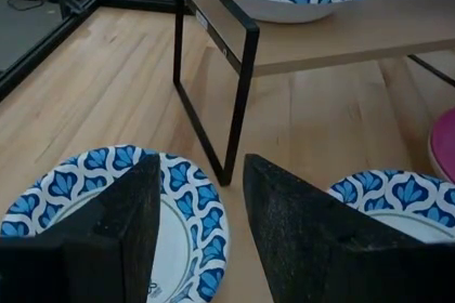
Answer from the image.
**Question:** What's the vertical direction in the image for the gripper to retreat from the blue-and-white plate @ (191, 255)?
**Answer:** Up.

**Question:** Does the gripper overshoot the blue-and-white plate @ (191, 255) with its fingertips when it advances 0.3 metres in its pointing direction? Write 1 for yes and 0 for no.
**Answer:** 1

